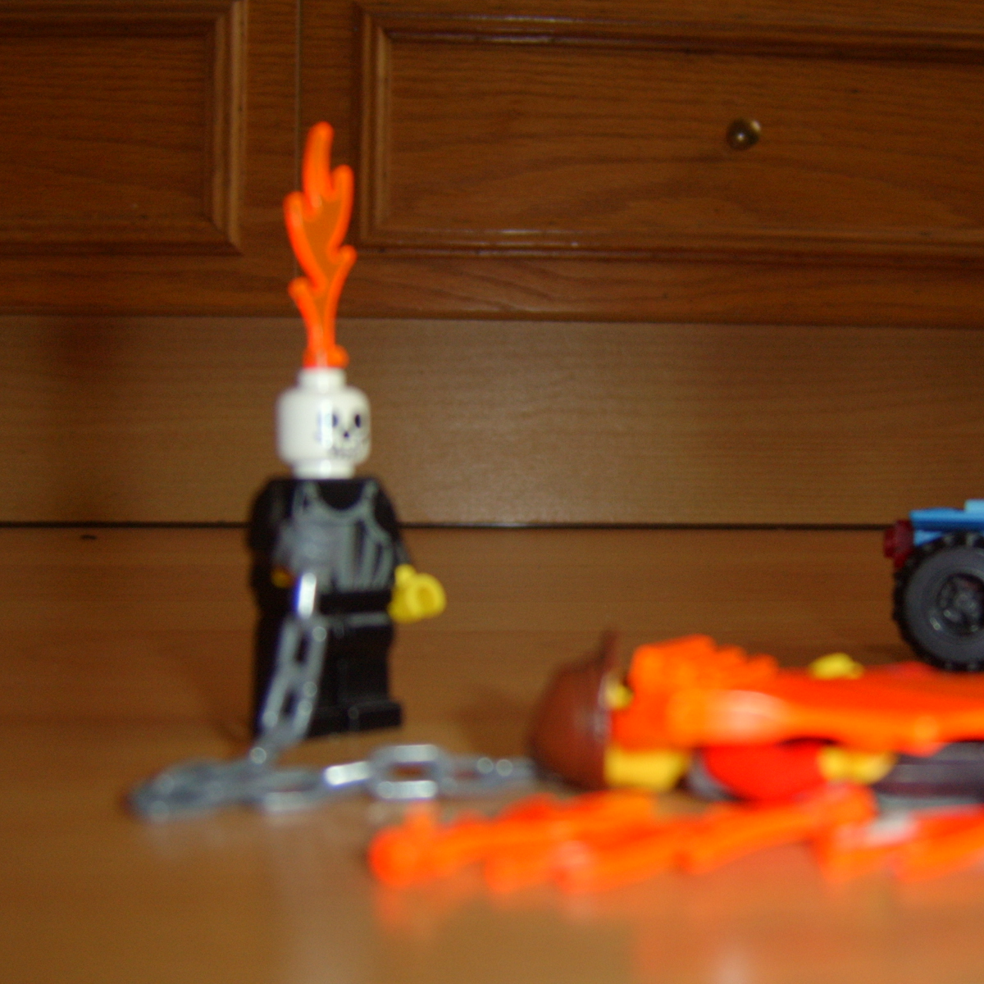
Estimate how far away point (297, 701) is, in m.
0.099
